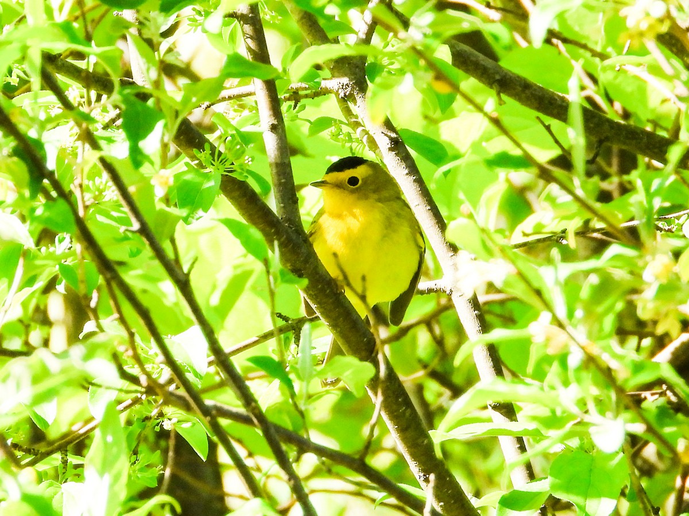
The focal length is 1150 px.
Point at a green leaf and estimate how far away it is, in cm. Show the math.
Position in the image: (495, 396)
Endpoints: (437, 426), (554, 393)
Size in the image = sqrt((554 - 437)^2 + (426 - 393)^2) = 122 px
Actual size ≈ 4.6 cm
Depth = focal length * actual size / size in the image = 1150 * 4.6 / 122 = 43.4 cm
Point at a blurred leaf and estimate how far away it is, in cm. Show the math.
Position in the image: (487, 430)
Endpoints: (430, 434), (538, 429)
Size in the image = sqrt((538 - 430)^2 + (434 - 429)^2) = 108 px
Actual size ≈ 4.5 cm
Depth = focal length * actual size / size in the image = 1150 * 4.5 / 108 = 47.9 cm
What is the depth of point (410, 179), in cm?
63.4
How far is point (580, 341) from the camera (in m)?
0.414
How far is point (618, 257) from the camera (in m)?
0.432
